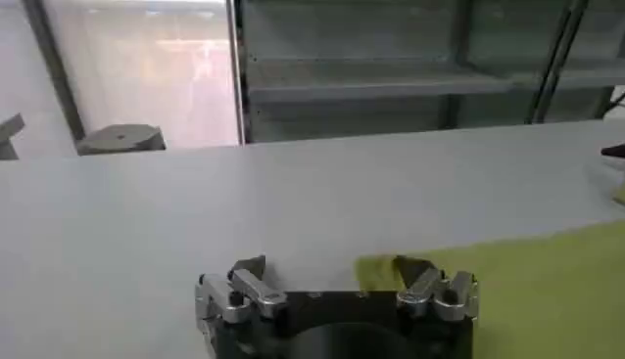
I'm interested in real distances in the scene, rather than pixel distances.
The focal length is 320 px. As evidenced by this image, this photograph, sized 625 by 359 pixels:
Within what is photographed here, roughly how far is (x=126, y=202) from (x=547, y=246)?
1.174ft

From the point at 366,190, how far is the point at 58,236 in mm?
265

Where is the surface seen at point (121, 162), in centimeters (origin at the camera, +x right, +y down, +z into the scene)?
(-21.6, -1.9, 36.5)

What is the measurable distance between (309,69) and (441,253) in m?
0.987

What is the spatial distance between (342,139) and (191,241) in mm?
254

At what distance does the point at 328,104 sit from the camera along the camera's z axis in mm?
1314

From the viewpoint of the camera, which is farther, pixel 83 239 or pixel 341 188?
pixel 341 188

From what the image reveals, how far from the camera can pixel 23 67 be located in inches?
49.84

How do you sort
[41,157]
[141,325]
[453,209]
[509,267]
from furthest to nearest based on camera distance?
[41,157]
[453,209]
[509,267]
[141,325]

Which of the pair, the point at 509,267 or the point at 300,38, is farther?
the point at 300,38

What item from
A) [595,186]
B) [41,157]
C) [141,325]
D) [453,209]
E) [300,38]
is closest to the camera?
[141,325]

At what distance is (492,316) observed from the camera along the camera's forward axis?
7.60 inches

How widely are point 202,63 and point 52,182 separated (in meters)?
1.154

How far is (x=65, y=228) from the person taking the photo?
25.9 centimetres

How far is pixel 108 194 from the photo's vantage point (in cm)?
30.6

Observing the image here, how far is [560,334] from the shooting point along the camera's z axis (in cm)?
18.3

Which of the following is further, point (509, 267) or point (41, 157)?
point (41, 157)

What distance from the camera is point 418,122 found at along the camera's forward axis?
4.782 feet

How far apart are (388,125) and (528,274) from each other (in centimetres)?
125.0

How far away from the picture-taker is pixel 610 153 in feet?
1.227

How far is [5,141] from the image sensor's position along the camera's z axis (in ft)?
1.553

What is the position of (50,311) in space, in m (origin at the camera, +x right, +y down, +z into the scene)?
(-0.156, 0.079, 0.191)

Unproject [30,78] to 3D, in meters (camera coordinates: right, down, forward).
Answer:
(-1.121, -0.401, 1.287)
